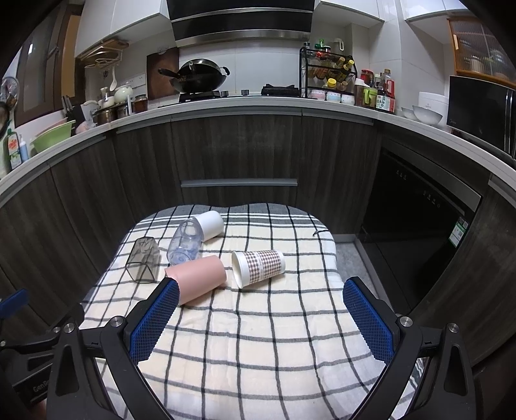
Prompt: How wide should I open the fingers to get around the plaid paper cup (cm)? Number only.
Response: 5.6

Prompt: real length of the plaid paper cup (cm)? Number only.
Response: 10.7

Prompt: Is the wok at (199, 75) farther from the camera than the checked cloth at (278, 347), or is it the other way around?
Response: wok

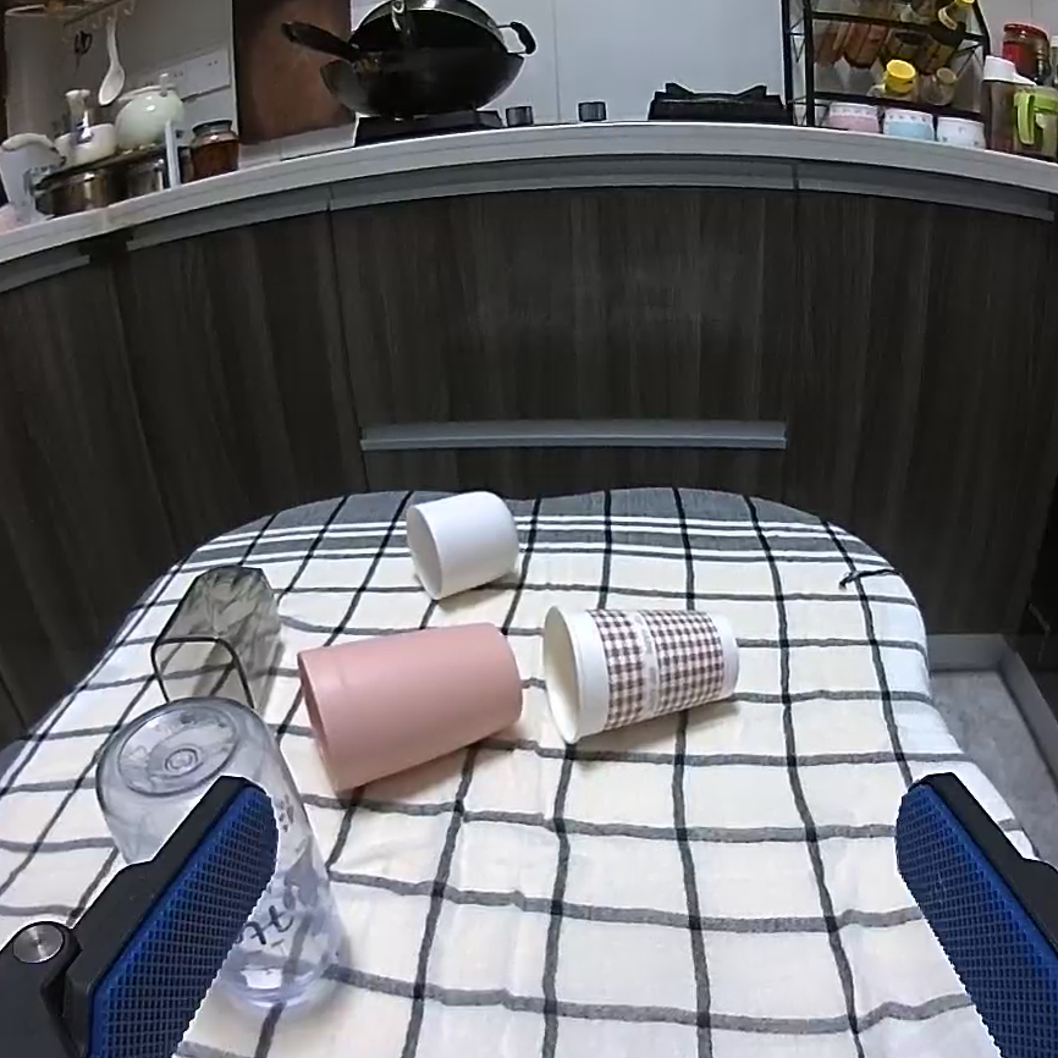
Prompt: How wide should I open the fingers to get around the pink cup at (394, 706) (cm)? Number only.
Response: 6.2

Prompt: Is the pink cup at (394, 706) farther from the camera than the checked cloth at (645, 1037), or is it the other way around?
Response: pink cup

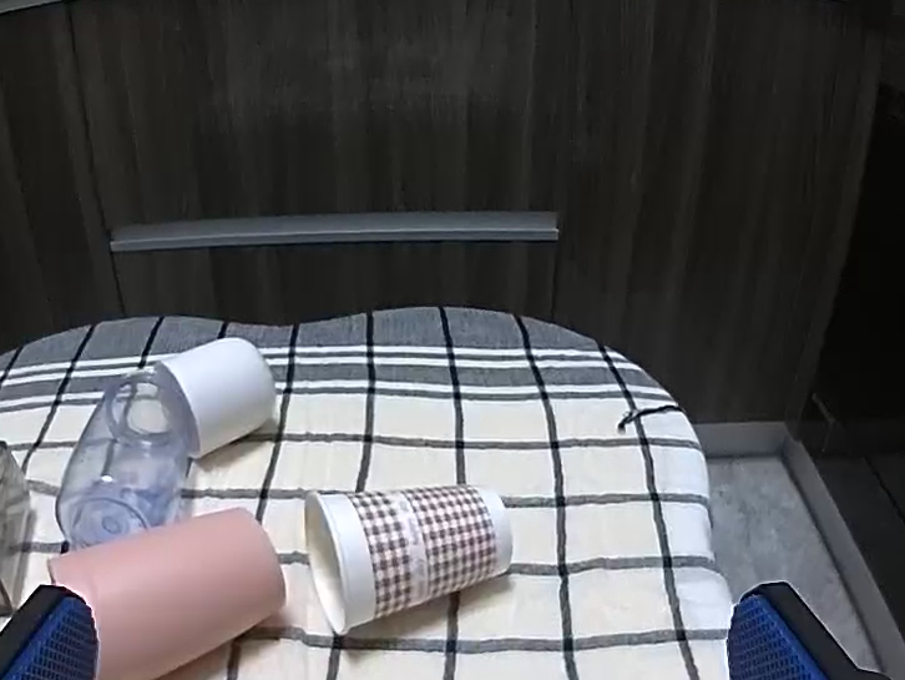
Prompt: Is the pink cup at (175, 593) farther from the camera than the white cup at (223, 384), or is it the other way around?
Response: white cup

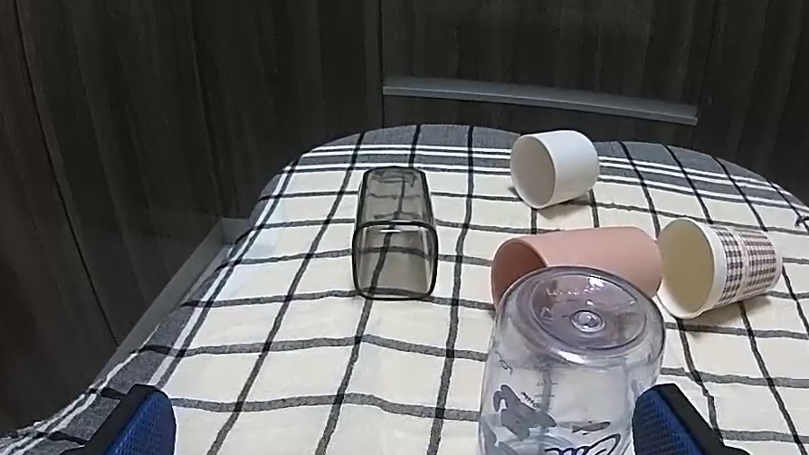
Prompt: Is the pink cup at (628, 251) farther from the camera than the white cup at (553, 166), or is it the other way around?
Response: white cup

